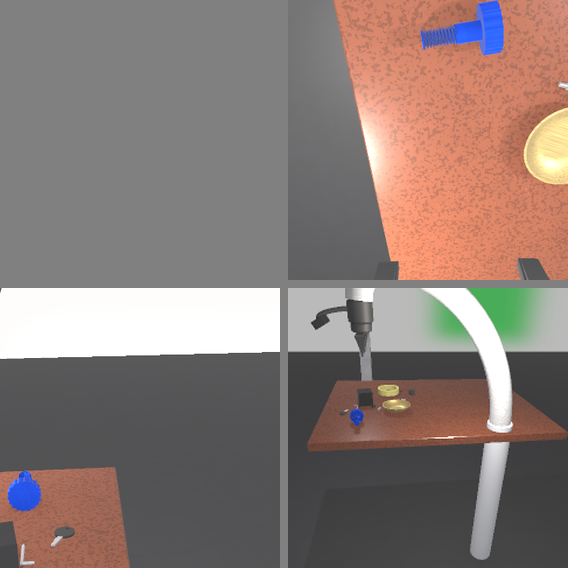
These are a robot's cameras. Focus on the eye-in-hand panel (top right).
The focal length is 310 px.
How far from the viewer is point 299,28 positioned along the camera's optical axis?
35.98 inches

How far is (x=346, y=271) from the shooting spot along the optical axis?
148.1 centimetres

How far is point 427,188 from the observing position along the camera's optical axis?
0.426m

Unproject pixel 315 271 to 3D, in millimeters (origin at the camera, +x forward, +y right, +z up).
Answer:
(1477, -537, -630)

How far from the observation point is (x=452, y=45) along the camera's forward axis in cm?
32.8

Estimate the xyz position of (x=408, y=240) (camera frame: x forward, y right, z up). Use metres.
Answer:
(0.478, -0.030, -0.156)

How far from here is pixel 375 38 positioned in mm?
322

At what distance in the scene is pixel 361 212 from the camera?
1.292 metres

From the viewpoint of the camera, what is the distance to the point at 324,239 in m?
1.369

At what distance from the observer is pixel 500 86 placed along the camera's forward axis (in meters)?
0.353

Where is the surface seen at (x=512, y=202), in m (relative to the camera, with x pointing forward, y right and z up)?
(0.444, 0.122, -0.091)

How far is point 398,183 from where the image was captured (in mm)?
421
